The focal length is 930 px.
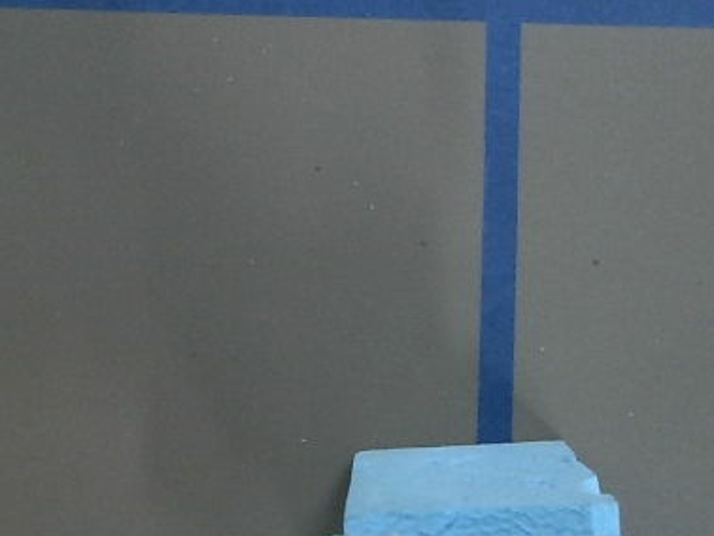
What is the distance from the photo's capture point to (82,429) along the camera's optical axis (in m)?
0.268

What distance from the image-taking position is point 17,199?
270 millimetres

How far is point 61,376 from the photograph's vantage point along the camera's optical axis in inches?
10.56

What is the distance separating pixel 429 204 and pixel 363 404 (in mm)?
58

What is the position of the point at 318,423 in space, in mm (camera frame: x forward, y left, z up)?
(260, 10, -43)

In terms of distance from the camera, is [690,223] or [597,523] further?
[690,223]

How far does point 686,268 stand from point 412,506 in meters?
0.106

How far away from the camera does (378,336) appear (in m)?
0.258

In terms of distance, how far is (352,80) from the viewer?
259 mm

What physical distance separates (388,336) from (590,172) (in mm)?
72

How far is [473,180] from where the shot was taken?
0.837ft

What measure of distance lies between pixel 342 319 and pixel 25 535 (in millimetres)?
103

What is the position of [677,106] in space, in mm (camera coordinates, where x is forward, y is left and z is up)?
(248, -89, 45)

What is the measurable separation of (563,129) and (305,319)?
89 millimetres

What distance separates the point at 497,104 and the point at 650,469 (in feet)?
0.361

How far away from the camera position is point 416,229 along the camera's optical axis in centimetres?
25.7

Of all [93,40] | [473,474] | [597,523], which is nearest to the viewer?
[597,523]

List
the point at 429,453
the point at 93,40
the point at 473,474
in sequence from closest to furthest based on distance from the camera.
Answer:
1. the point at 473,474
2. the point at 429,453
3. the point at 93,40

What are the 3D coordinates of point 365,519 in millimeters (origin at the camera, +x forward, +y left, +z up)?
(196, -2, -52)

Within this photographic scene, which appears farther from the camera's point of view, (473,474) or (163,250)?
(163,250)

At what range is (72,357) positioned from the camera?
268 mm

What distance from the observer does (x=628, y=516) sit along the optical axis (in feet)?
0.820

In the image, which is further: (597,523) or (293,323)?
(293,323)
